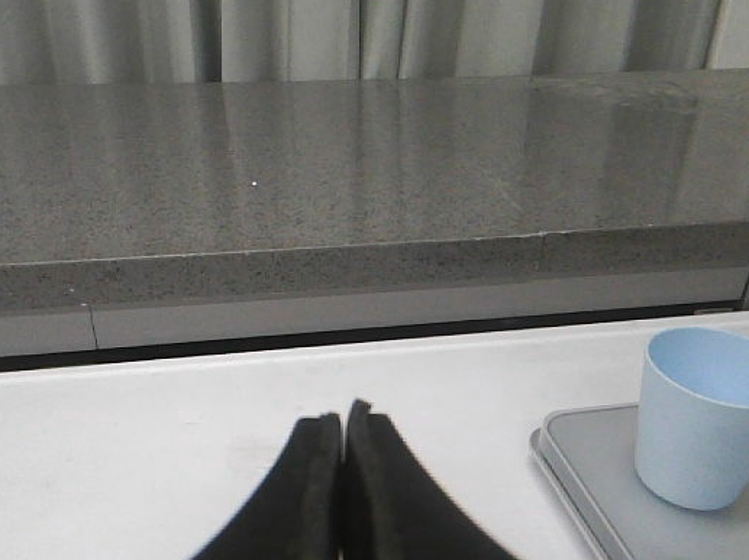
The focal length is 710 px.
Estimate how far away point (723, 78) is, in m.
1.143
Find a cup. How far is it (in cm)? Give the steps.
Location: (696, 466)
Edge pixels: (656, 493), (741, 336)
Apparent span = sqrt((741 - 656)**2 + (493 - 336)**2) = 179 px
Physical span ~ 10.0 cm
Distance from the camera = focal length * physical span / apparent span = 710 * 10.0 / 179 = 39.7 cm
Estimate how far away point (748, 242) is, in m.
0.629
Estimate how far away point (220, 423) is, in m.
0.521
